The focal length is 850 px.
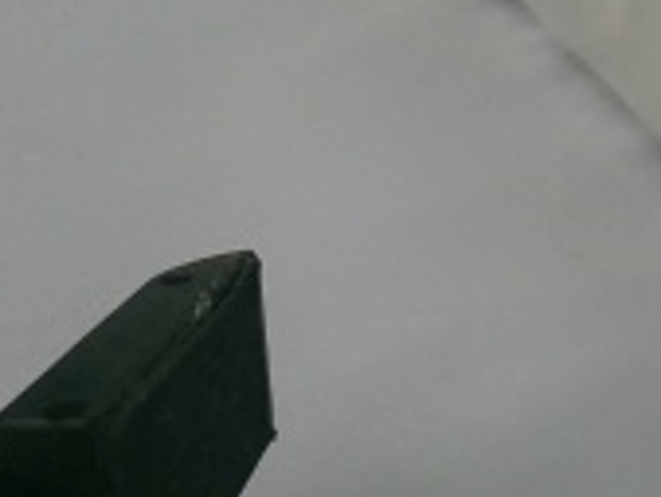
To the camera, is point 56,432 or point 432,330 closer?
point 56,432

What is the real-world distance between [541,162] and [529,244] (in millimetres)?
28

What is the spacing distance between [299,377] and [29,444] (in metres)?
0.118

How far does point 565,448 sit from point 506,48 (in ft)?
0.413

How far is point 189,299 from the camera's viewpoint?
0.091 m

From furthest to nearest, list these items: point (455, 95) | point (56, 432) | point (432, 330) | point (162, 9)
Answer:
point (162, 9)
point (455, 95)
point (432, 330)
point (56, 432)

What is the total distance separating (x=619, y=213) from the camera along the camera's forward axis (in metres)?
0.205

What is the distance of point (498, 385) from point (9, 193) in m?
0.131

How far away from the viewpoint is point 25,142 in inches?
9.46

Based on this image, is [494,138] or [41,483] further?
[494,138]

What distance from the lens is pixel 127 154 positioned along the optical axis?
234mm

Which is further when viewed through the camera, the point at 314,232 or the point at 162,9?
the point at 162,9

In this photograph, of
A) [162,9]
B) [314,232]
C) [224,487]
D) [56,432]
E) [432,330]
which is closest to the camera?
[56,432]

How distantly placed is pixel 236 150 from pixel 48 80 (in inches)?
2.42

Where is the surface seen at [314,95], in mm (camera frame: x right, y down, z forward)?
(-3, -42, 241)

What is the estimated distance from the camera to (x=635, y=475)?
0.164m

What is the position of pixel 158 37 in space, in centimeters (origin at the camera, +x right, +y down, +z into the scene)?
(-4.8, -6.2, 26.2)

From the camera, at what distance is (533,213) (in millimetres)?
208

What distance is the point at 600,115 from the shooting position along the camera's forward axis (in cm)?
22.5

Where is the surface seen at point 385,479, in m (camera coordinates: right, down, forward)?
(0.011, 0.046, 0.171)

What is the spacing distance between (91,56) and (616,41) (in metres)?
0.147

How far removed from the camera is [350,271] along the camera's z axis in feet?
0.668

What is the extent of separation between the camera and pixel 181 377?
0.270ft
